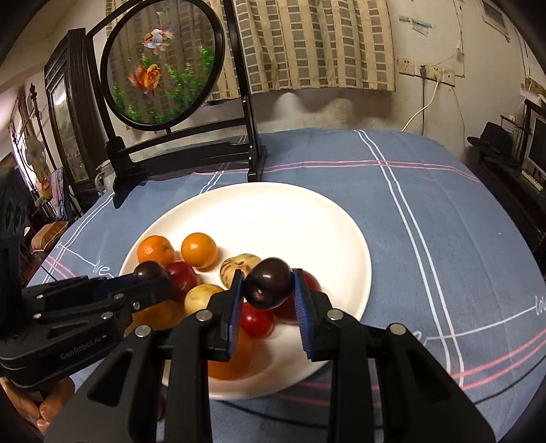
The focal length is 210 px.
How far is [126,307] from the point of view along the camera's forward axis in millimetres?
95

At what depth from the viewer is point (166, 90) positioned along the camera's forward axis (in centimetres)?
30.3

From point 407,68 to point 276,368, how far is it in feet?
3.698

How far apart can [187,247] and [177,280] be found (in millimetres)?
40

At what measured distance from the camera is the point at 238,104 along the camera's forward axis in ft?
2.952

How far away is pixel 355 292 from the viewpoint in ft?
0.478

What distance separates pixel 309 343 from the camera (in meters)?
0.065

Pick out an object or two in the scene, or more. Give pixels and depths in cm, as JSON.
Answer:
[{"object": "round goldfish screen", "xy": [160, 65], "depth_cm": 26.6}]

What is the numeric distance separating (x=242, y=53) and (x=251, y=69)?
554mm

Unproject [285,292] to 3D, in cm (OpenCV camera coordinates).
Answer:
(0.8, 3.7, 10.5)

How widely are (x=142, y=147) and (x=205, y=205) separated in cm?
25.8

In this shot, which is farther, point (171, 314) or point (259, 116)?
point (259, 116)

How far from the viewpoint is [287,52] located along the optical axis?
64.1 centimetres

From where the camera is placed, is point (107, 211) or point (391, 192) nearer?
point (391, 192)

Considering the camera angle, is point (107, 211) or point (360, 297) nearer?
point (360, 297)

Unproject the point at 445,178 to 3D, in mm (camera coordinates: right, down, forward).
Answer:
(292, -74, 254)

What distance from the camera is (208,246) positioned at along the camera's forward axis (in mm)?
202

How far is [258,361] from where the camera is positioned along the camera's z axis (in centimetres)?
13.1
